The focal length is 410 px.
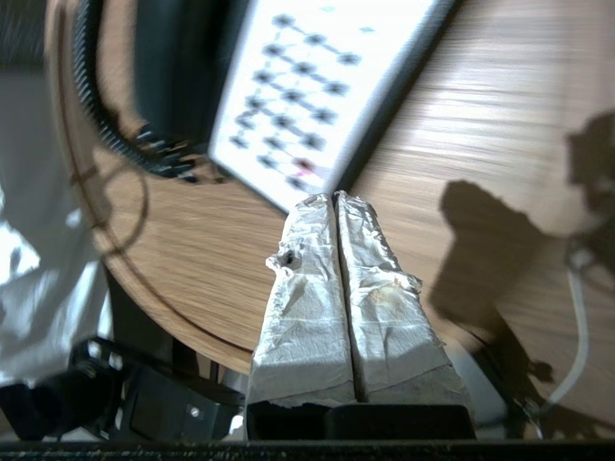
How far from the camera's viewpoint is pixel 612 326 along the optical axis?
8.18 inches

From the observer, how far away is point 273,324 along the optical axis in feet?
0.278

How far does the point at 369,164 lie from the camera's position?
9.78 inches

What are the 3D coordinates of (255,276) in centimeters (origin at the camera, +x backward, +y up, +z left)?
(-30.7, -3.5, 4.0)

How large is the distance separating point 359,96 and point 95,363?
1.998ft

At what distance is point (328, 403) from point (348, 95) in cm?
16.5

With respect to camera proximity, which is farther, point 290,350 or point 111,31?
point 111,31

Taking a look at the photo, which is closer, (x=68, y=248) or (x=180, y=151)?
(x=180, y=151)

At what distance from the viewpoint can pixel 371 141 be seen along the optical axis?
0.243m

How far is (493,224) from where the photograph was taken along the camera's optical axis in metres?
0.225

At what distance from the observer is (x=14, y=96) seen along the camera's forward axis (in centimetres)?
60.1

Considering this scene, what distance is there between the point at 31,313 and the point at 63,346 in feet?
0.313

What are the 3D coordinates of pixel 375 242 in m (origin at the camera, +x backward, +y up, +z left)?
(-0.103, -0.003, -0.016)

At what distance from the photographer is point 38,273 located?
678 millimetres

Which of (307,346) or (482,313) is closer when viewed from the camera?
(307,346)

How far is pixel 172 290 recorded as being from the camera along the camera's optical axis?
1.140 ft

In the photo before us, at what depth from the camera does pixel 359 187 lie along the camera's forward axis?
255 millimetres

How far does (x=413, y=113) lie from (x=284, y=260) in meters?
0.163

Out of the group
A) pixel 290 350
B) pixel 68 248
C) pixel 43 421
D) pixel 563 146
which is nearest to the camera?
pixel 290 350

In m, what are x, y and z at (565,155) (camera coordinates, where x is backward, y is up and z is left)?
(-0.203, 0.037, -0.126)

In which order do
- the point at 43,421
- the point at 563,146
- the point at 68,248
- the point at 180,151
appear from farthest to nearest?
the point at 68,248, the point at 43,421, the point at 180,151, the point at 563,146

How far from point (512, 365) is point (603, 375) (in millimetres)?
42

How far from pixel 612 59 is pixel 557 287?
111 mm
